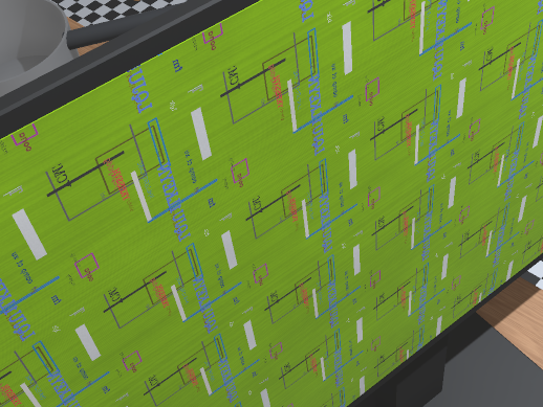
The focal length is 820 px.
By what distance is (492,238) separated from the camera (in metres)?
0.55

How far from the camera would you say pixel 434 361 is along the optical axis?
0.65 m

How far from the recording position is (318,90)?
0.34 meters

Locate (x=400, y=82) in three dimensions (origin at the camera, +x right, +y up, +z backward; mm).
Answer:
(60, 56, -379)

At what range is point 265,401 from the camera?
0.48m

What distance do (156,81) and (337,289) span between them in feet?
0.68

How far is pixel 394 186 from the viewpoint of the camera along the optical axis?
1.416 feet

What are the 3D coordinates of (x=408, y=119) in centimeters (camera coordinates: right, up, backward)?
(6.7, 4.1, -40.2)

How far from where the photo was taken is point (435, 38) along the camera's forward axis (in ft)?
1.23

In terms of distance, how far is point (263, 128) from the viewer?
33.7cm

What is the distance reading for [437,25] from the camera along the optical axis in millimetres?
371

